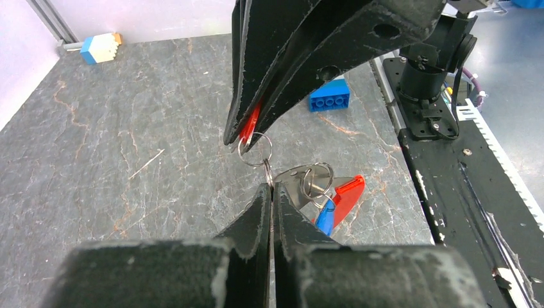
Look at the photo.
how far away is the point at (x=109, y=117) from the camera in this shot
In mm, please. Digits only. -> 509
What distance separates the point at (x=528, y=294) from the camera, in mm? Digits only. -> 281
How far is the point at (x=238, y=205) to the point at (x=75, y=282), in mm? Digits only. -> 350
